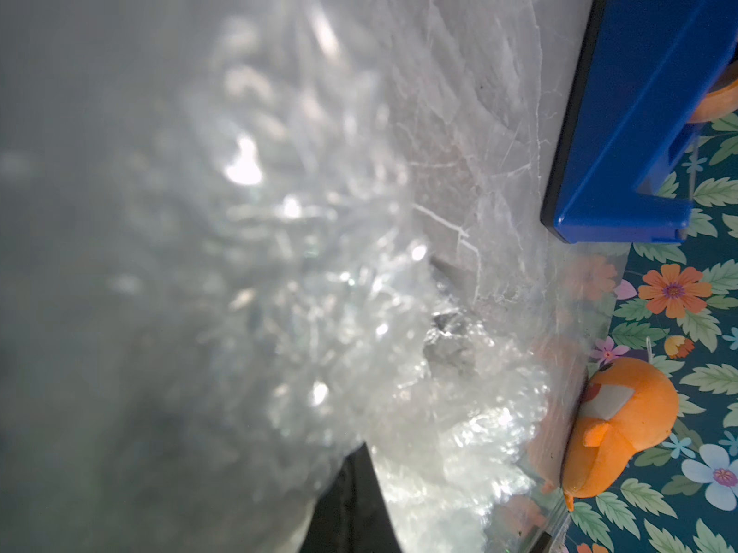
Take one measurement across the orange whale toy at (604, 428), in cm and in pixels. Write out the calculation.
Physical span ≈ 17.8 cm
Edges: (564, 463), (665, 376)
Span in pixels = √((665 − 564)² + (463 − 376)²) = 133 px
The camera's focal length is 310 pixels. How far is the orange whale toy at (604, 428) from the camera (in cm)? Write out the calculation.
Distance from the camera = focal length × physical span ÷ span in pixels = 310 × 17.8 ÷ 133 = 41.5 cm
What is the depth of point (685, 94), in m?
0.164
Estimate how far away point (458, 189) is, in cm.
12.9
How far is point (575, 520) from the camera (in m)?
0.606
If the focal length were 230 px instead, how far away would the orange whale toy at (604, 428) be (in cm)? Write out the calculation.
Distance from the camera = focal length × physical span ÷ span in pixels = 230 × 17.8 ÷ 133 = 30.8 cm
